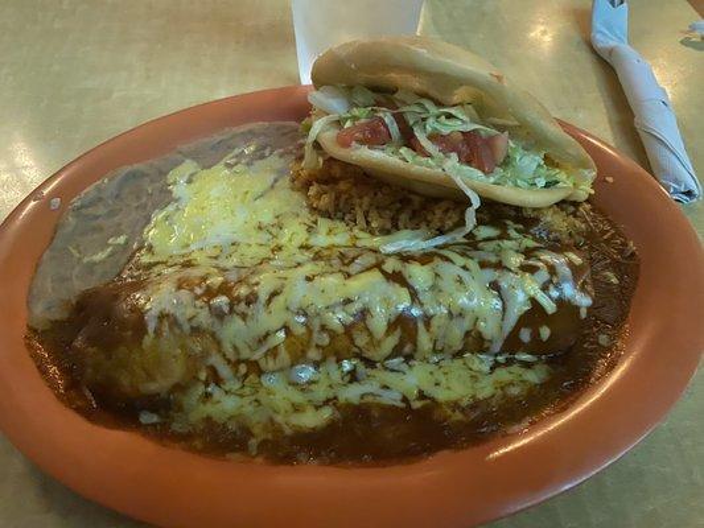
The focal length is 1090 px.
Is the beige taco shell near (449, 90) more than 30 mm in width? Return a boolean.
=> true
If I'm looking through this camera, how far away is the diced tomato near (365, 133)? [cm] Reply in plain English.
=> The diced tomato near (365, 133) is at a depth of 49.9 cm.
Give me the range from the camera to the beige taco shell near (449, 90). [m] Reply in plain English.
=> In this image, the depth of the beige taco shell near (449, 90) is roughly 0.489 m.
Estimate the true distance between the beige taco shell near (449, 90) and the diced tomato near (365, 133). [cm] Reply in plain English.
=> The beige taco shell near (449, 90) and the diced tomato near (365, 133) are 4.3 cm apart.
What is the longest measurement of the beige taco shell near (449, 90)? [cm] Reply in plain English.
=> The estimate for the length of the beige taco shell near (449, 90) is 13.4 cm.
